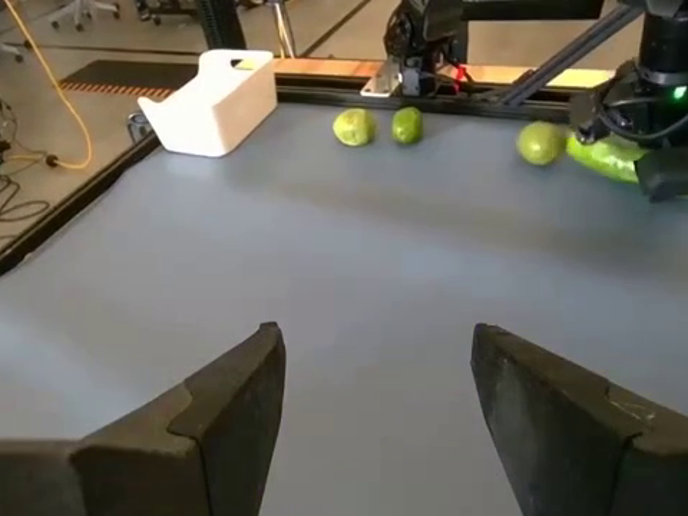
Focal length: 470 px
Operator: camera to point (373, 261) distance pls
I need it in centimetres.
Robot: 48.5cm
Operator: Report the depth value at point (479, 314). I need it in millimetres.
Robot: 424mm
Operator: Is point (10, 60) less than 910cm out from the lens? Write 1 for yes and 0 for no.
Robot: 1
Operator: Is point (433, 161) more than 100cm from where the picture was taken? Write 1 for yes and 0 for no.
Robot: 0
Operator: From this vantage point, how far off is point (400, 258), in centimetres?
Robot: 48.4cm
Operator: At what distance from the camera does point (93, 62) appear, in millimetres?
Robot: 3575mm
